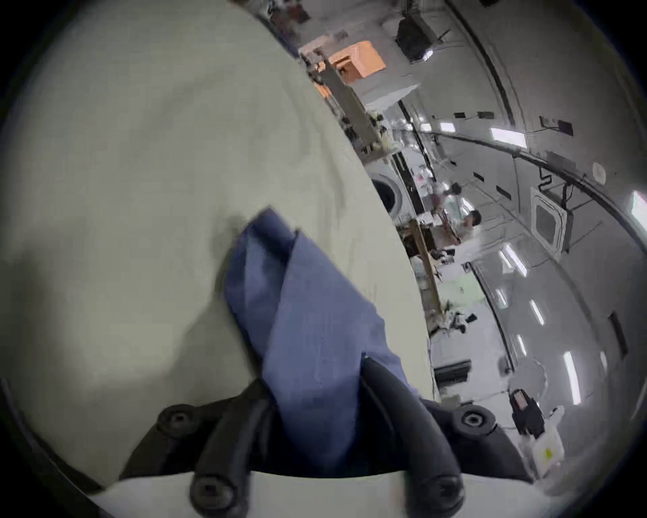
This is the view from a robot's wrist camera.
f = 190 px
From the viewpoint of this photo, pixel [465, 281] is 4.68 m away.
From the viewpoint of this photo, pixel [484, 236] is 5.35 m away.
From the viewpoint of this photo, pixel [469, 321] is 3.29 m away.
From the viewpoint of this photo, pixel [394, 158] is 1.26 m away.
